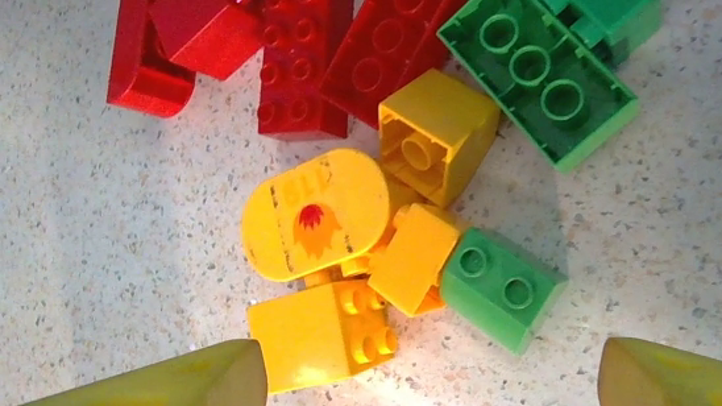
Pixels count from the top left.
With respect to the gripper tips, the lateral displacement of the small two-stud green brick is 2.1 centimetres right.
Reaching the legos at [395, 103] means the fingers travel 1.1 centimetres left, 1.6 centimetres up and 9.9 centimetres forward.
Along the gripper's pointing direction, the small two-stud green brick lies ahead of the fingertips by 5.5 centimetres.
